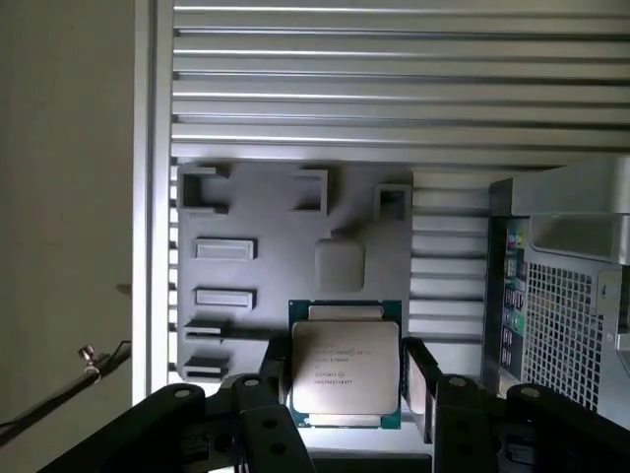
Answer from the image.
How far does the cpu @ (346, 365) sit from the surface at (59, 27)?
57.8 in
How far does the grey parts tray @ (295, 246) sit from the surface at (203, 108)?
6.1 in
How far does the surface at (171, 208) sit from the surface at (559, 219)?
12.6 in
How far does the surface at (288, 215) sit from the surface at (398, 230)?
3.9 in
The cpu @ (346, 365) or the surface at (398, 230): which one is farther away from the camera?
the surface at (398, 230)
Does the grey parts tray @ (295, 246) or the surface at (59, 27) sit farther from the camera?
the surface at (59, 27)
